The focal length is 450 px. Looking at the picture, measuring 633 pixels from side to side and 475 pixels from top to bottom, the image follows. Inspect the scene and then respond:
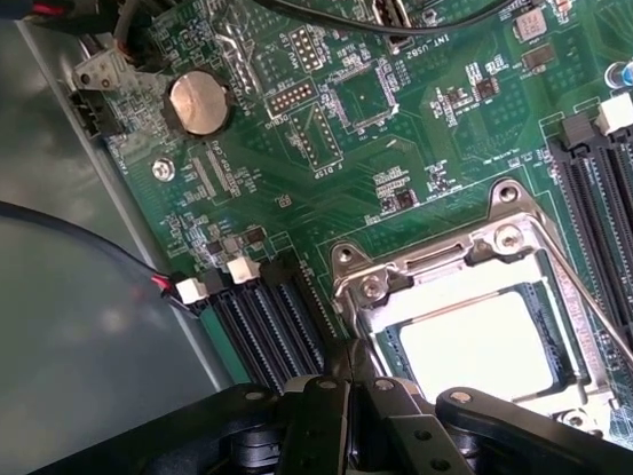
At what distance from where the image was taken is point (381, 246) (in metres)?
0.156

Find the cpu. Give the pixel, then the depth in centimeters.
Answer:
(483, 343), 15.1 centimeters

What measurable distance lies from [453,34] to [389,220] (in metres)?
0.060

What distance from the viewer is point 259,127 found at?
150mm

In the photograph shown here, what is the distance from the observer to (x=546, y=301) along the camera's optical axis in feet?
0.482

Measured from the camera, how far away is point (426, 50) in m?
0.135

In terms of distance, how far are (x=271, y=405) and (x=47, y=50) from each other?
14.0 centimetres

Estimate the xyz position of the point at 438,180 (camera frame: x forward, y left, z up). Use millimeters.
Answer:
(146, -40, 19)

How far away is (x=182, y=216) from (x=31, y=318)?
0.064 metres

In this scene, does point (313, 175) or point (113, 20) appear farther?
point (313, 175)

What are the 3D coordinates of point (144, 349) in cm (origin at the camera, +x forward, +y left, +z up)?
(14.6, 5.6, -3.7)

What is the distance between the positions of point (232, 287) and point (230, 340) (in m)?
0.030

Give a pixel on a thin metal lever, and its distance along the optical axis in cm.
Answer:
(603, 316), 12.8 cm

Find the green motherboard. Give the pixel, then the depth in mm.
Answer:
(403, 125), 143 mm

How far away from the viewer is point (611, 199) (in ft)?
0.445

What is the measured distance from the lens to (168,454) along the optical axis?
3.20 inches

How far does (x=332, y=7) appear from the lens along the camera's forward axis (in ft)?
0.447

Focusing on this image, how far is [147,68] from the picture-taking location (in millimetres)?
141

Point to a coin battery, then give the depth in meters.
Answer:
(198,103), 0.146 meters
